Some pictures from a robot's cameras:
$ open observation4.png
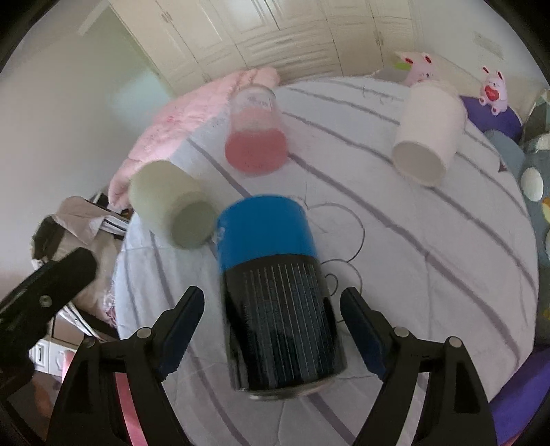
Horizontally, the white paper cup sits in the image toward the left.
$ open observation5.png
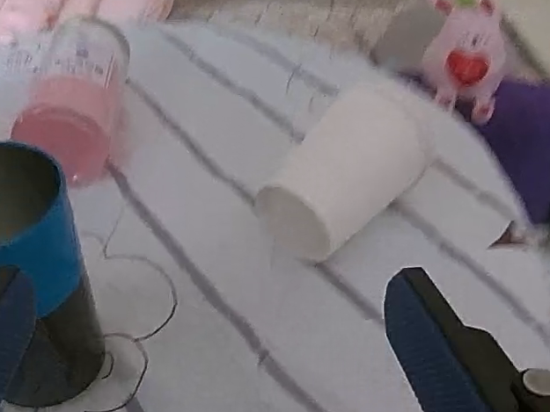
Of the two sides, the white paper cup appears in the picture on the right.
